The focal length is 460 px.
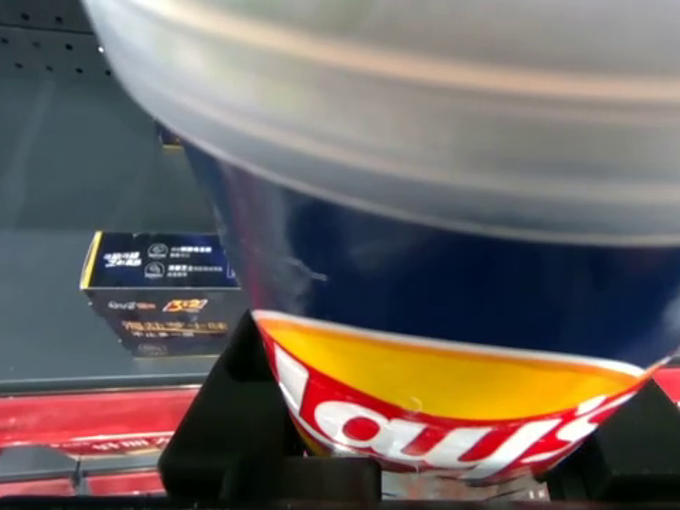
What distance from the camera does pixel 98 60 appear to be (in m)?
0.39

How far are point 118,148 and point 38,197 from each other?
73 mm

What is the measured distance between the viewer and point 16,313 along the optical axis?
0.33m

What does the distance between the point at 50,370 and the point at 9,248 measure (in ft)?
0.34

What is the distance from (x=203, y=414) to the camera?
8.1 cm

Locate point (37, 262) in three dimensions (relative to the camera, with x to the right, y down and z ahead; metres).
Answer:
(-0.218, 0.006, 0.355)

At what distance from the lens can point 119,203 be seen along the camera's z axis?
1.274 feet

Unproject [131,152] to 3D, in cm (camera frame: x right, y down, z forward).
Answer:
(-17.8, -8.9, 41.4)

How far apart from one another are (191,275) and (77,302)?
14.4cm

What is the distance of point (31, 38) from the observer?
1.219 ft

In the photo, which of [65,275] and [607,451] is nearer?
[607,451]

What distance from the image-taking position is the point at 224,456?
74 millimetres

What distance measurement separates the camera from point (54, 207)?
1.246 ft

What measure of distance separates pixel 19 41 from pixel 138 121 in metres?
0.10

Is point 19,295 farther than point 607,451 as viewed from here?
Yes

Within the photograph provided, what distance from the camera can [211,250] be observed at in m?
0.26

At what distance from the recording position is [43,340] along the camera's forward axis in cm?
32.6

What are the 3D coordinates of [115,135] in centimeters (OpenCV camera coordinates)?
(-19.4, -10.4, 42.0)

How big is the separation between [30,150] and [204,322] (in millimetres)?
249

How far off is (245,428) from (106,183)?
37.3 cm
